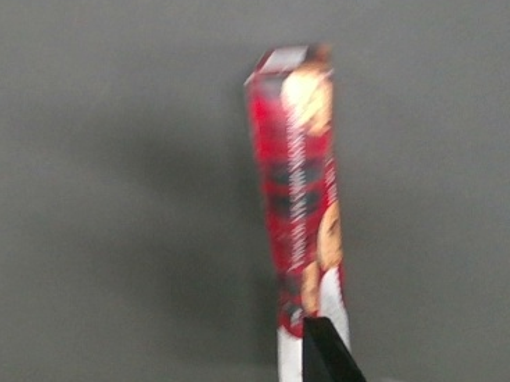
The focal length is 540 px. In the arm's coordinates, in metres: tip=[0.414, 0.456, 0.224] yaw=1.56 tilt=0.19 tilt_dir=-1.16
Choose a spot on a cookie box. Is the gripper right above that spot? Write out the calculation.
Cookie box: pixel (299, 210)
Spot straight below the gripper: (217, 144)
Gap right in the picture ≈ 0.054 m
Gap up in the picture ≈ -0.019 m
Picture right, in the arm's axes = (cos(yaw), sin(yaw)) = (cos(1.56), sin(1.56)) = (0.011, 1.000)
Picture up, in the arm's axes = (-sin(yaw), cos(yaw)) = (-1.000, 0.011)
Move = gap right × picture right + gap up × picture up = 0.054 × (0.011, 1.000) + (-0.019) × (-1.000, 0.011) = (0.020, 0.054) m
Goal = tip + move = (0.414, 0.456) + (0.020, 0.054) = (0.434, 0.510) m
Distance to move = √(0.020² + 0.054²) = 0.058 m
Lined up (within 0.02 m)? 0.058 ≥ 0.02, so no
